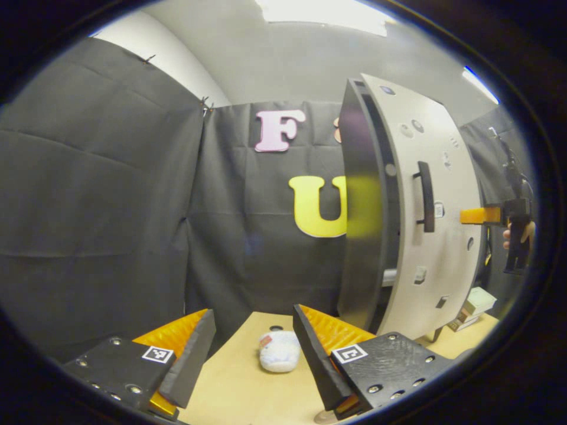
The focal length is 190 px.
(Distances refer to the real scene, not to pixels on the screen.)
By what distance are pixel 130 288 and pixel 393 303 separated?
0.912 metres

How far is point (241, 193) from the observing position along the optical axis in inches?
38.84

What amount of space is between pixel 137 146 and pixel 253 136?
2.222 ft

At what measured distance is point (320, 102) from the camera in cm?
112.1

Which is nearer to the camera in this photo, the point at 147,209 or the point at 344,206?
the point at 147,209

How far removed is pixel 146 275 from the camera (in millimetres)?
623

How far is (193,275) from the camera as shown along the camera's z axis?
0.905 metres

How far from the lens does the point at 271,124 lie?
42.22 inches

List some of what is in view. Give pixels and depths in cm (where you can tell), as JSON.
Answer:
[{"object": "small white bottle", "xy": [280, 350], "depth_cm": 41.9}, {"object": "cabinet", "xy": [362, 206], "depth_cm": 55.7}, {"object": "pale wooden counter", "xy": [231, 389]}, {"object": "dark vertical handle", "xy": [427, 196]}]

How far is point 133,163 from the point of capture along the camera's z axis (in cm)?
59.7

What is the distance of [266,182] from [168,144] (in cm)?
58.8

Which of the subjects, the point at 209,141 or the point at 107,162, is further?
the point at 209,141

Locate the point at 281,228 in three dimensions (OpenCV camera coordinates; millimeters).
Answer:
(-9, 93, 949)

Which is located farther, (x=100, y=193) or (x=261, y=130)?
(x=261, y=130)

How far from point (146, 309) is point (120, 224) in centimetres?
45.5

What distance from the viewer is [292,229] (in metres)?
0.944

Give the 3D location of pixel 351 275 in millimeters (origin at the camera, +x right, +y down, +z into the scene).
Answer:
(249, 250, 613)

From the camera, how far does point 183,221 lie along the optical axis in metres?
0.928
